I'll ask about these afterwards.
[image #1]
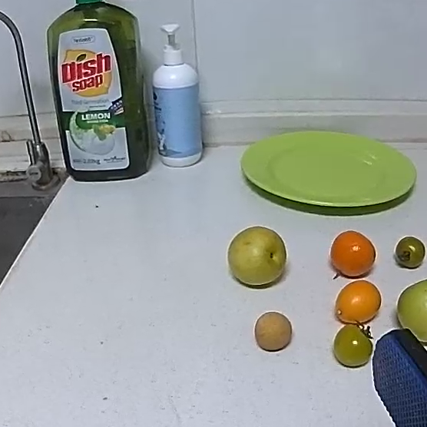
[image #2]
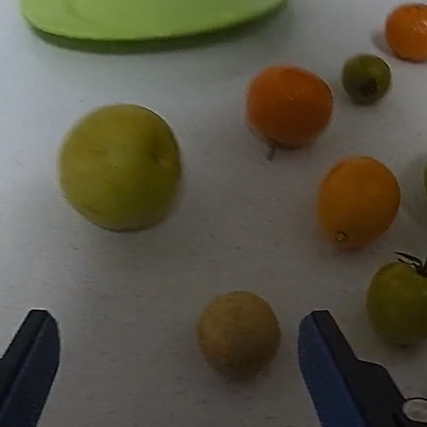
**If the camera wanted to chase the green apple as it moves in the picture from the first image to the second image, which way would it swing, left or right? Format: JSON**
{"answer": "left"}

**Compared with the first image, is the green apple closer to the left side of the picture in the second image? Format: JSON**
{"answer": "yes"}

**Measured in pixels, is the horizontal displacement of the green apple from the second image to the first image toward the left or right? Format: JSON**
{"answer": "right"}

